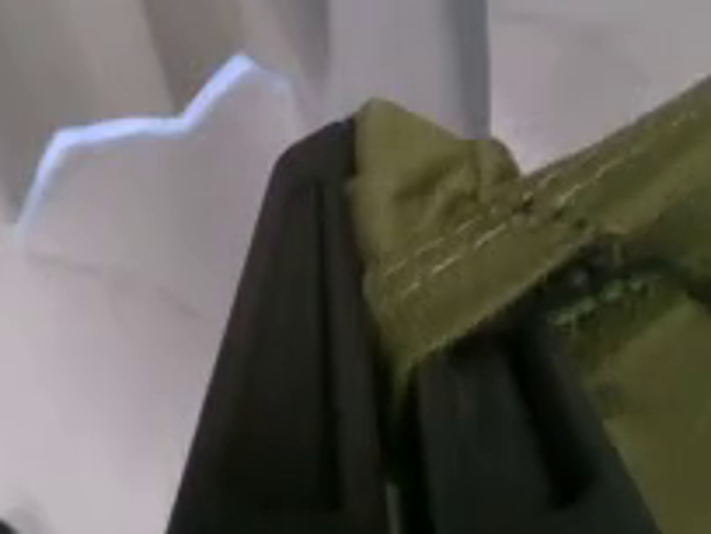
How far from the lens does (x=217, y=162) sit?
1355mm

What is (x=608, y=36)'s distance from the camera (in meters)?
1.438

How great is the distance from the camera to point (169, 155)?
4.486ft

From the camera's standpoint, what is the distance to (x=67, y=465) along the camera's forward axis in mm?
1126

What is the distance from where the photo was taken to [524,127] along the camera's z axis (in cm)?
135.6

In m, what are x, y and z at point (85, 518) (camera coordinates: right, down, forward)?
(-0.262, 0.242, 1.093)

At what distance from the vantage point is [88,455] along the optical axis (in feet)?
3.717

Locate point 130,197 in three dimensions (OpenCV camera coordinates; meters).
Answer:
(-0.268, -0.084, 1.330)

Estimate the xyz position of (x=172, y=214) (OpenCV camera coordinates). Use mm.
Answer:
(-215, -62, 1311)

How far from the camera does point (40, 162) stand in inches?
52.11

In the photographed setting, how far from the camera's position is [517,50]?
4.705 ft

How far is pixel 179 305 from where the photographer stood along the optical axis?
4.045 ft
